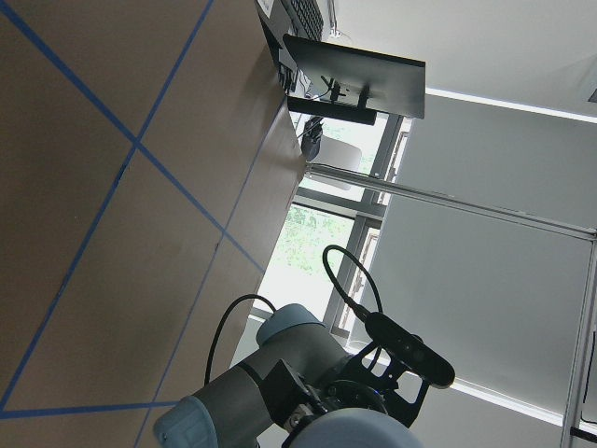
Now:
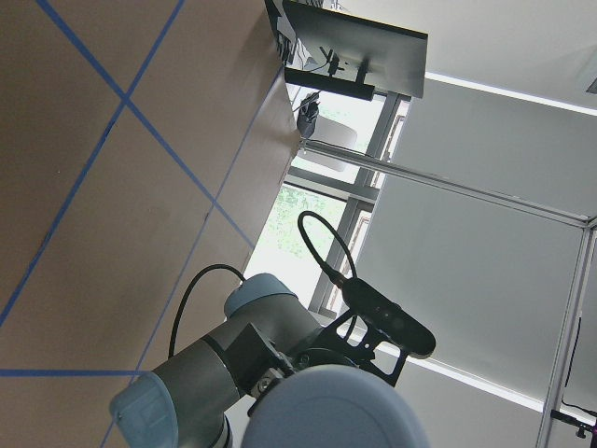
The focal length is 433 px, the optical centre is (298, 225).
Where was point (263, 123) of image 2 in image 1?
[269, 152]
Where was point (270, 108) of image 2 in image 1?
[275, 137]
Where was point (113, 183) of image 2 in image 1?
[126, 223]
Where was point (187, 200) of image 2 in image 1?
[198, 232]
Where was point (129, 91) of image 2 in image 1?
[139, 134]
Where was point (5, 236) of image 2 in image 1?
[26, 282]
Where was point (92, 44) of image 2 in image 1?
[104, 95]
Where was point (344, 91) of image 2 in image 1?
[346, 118]
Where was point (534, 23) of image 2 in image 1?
[531, 37]
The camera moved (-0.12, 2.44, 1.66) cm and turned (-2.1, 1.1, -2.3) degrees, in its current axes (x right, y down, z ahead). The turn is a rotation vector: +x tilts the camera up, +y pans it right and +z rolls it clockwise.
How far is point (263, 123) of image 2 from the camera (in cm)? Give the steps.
In image 1: (269, 152)
Lens distortion: small
With the camera's turn undone = (269, 152) rotated by (2.1, -1.1, 2.3) degrees = (264, 134)
Disparity in y = 134 - 123 = 11 px
Pixels from centre = 134 - 225 = -91 px
Depth = (focal length · move down - pixels from centre · move ahead) / disparity = (433 · 2.44 - (-91) · 1.66) / 11 = (1056.52 - (-151.06)) / 11 = 1207.58 / 11 = 109.8 cm
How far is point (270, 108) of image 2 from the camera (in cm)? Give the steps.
In image 1: (275, 137)
Lens distortion: small
With the camera's turn undone = (275, 137) rotated by (2.1, -1.1, 2.3) degrees = (270, 119)
Disparity in y = 119 - 108 = 11 px
Pixels from centre = 119 - 225 = -106 px
Depth = (focal length · move down - pixels from centre · move ahead) / disparity = (433 · 2.44 - (-106) · 1.66) / 11 = (1056.52 - (-175.96)) / 11 = 1232.48 / 11 = 112.0 cm
